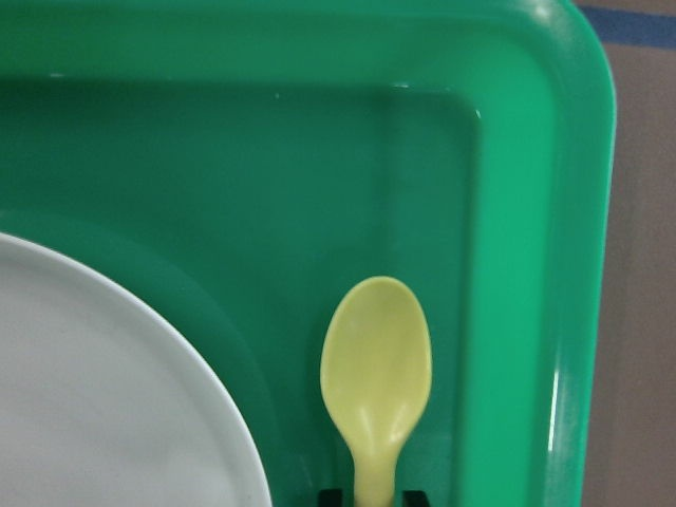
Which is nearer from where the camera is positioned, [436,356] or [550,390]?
[550,390]

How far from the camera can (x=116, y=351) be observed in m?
0.14

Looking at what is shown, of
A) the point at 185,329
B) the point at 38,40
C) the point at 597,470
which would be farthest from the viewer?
the point at 597,470

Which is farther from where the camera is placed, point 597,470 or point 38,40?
point 597,470

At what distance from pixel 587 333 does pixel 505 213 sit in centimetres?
4.1

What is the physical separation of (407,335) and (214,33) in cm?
9.8

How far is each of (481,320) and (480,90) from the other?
7.0 centimetres

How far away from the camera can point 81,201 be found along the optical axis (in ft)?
0.48

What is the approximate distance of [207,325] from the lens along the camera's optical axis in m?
0.15

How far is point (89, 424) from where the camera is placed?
0.484 feet

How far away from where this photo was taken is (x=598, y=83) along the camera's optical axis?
12.5cm

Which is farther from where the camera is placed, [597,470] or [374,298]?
[597,470]

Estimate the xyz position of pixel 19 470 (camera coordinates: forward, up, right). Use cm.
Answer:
(14.8, -6.5, -9.7)

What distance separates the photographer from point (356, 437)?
0.14 metres

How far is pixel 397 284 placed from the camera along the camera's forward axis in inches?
5.83

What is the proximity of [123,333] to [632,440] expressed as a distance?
0.18 m

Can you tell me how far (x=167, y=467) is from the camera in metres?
0.15

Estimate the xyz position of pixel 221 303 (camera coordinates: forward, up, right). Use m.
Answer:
(0.154, -0.015, -0.037)

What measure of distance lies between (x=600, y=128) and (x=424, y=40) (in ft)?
0.17

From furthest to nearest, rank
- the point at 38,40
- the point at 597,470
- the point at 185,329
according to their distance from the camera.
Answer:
the point at 597,470, the point at 185,329, the point at 38,40

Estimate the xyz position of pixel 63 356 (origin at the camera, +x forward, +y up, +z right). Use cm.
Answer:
(14.4, -3.0, -8.1)

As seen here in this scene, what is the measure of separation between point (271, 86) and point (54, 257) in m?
0.08

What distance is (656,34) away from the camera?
0.15 m
